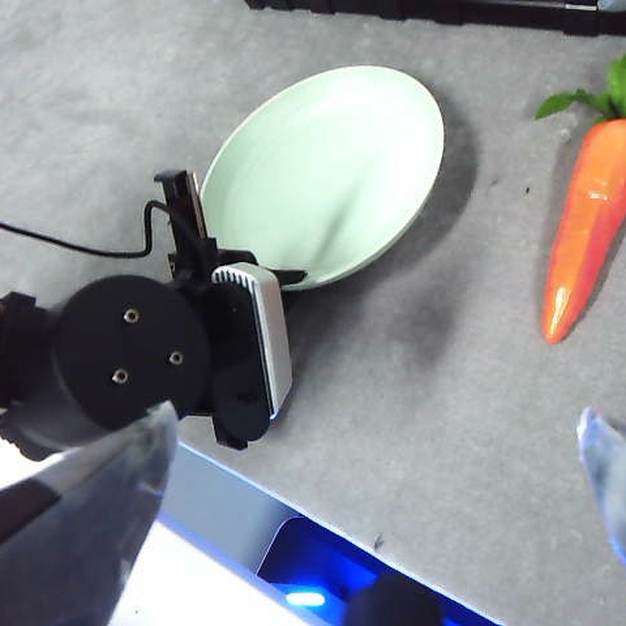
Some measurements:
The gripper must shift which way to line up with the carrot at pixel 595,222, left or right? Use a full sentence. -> Relative to the gripper, the carrot at pixel 595,222 is on the right.
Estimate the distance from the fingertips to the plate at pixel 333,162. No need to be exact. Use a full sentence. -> Distance from the claw tips to the plate at pixel 333,162 is estimated at 37cm.
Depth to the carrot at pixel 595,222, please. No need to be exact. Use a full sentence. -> Relative to the camera, the carrot at pixel 595,222 sits at a depth of 35cm.
